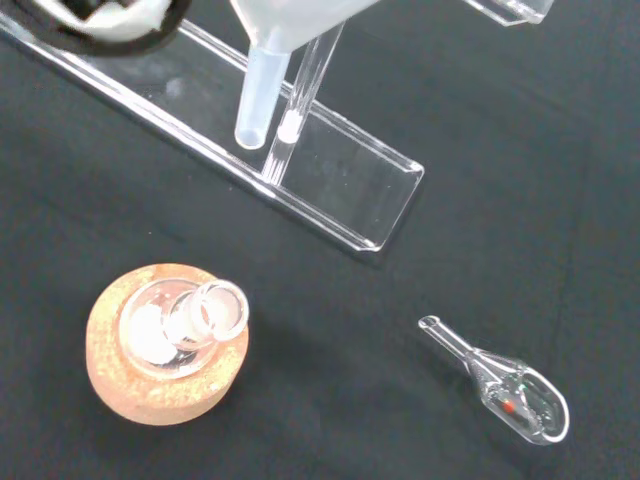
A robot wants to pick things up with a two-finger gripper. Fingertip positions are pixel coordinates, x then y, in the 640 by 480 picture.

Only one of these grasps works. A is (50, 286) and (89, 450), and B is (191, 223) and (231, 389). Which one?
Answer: B

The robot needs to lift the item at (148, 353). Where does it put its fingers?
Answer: [[171, 259], [245, 394]]

